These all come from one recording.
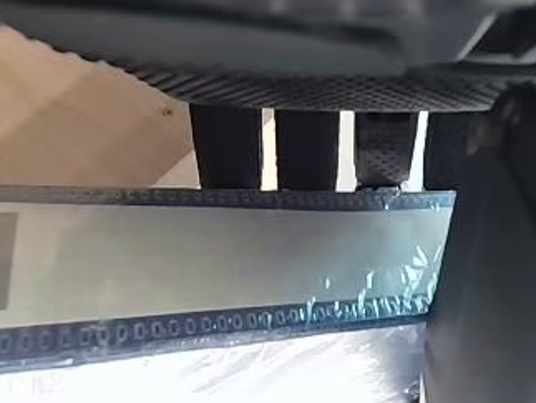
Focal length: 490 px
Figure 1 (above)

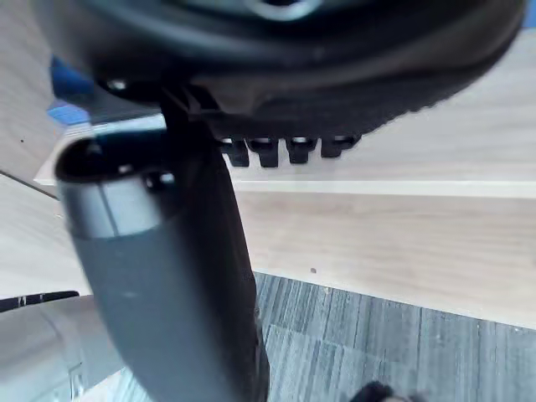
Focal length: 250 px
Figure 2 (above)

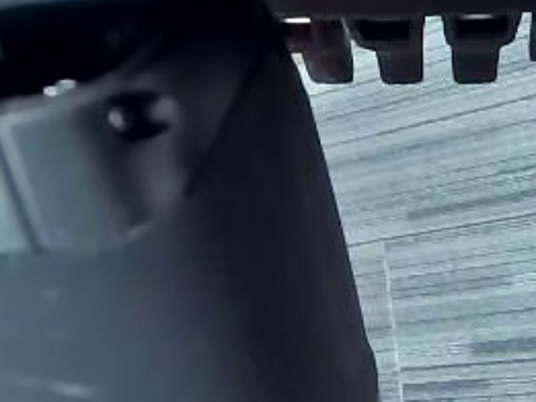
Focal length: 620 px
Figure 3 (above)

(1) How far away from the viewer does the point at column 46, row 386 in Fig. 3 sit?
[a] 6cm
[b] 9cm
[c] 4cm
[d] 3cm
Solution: a
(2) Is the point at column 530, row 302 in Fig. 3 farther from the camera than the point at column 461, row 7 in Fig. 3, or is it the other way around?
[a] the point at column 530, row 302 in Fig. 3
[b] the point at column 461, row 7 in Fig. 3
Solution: a
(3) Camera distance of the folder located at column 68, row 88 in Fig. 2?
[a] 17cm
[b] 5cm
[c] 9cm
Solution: b
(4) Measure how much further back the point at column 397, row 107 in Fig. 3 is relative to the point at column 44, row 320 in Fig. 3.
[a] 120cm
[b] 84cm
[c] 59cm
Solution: c
